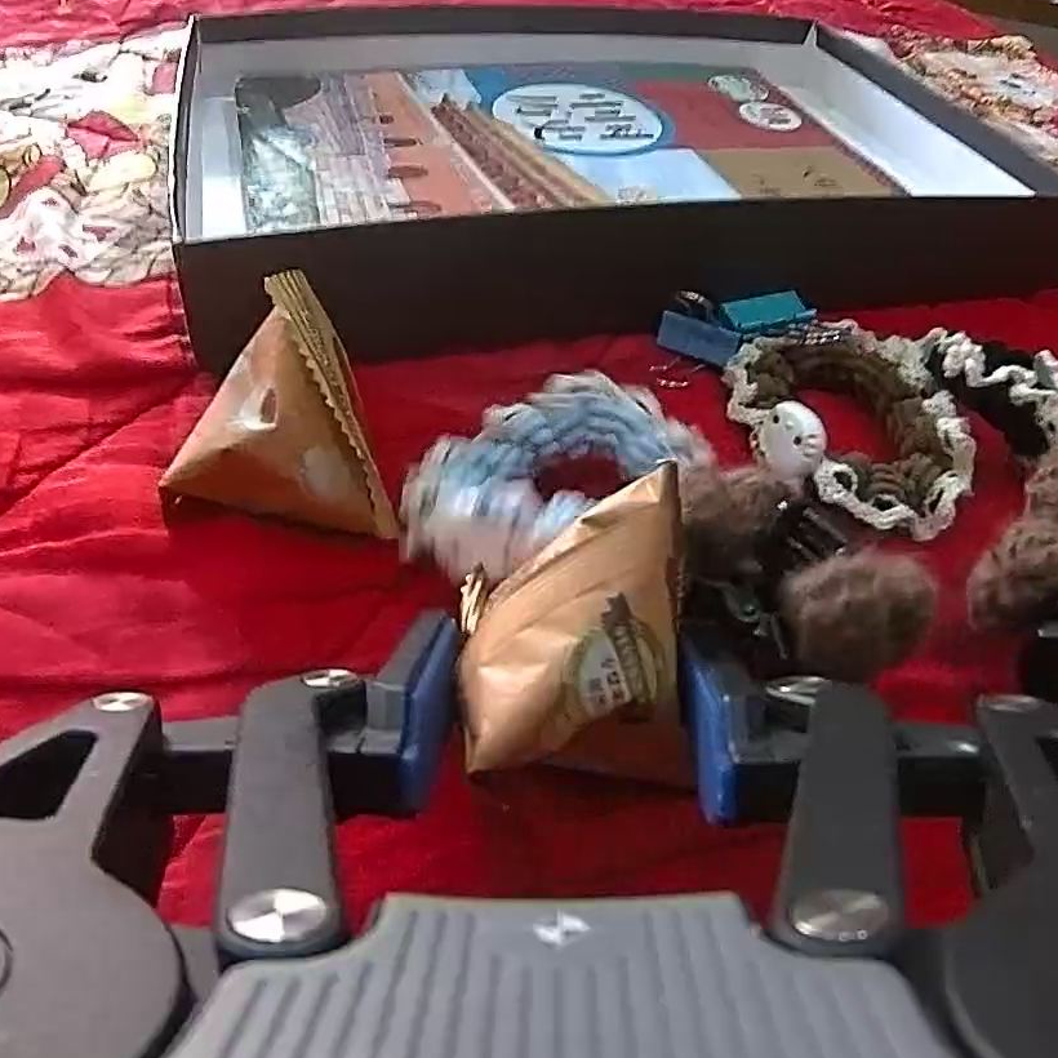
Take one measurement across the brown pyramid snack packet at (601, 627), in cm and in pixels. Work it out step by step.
True size ≈ 3.0 cm
Endpoints: (470, 633), (676, 625)
Size in the image = √((676 − 470)² + (633 − 625)²) = 206 px
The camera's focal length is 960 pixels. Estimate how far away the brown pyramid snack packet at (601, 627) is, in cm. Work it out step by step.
Distance = focal length × true size ÷ size in the image = 960 × 3.0 ÷ 206 = 14.0 cm
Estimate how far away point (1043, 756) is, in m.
0.085
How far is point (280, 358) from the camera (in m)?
0.198
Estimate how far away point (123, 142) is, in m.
0.361
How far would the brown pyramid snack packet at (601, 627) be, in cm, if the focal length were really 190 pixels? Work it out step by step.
Distance = focal length × true size ÷ size in the image = 190 × 3.0 ÷ 206 = 2.8 cm
